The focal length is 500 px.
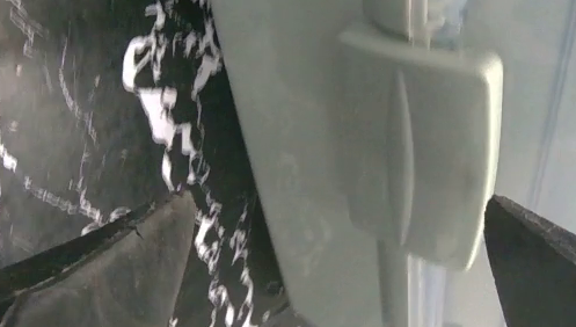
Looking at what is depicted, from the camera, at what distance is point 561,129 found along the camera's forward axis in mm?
145

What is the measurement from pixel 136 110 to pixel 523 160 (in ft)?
0.50

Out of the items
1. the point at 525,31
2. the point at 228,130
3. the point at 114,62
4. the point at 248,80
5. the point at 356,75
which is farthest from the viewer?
the point at 228,130

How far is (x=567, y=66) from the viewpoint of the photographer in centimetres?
13.3

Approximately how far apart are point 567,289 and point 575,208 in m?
0.08

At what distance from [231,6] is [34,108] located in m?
0.08

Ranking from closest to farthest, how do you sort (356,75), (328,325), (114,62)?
1. (356,75)
2. (114,62)
3. (328,325)

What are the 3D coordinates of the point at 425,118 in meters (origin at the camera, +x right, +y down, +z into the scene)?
(0.044, -0.014, 0.154)

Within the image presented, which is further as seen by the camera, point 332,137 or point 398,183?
point 332,137

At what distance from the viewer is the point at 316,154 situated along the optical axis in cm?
21.7

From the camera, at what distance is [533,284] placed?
0.347 feet

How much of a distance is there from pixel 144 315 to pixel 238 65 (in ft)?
0.41

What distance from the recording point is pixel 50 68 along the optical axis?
0.18m

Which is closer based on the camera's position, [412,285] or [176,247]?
[176,247]

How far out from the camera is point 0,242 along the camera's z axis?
0.606ft

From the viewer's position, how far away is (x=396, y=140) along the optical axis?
0.549ft

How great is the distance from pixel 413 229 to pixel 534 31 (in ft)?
0.28

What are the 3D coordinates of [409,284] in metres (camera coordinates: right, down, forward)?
(0.053, 0.053, 0.215)

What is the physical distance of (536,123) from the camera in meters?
0.15

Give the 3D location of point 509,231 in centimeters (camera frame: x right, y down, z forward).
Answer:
(5.6, 1.7, 12.2)

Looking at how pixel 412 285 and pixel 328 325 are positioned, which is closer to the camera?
pixel 412 285

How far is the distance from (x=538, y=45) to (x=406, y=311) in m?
0.14

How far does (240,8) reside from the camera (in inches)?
7.68
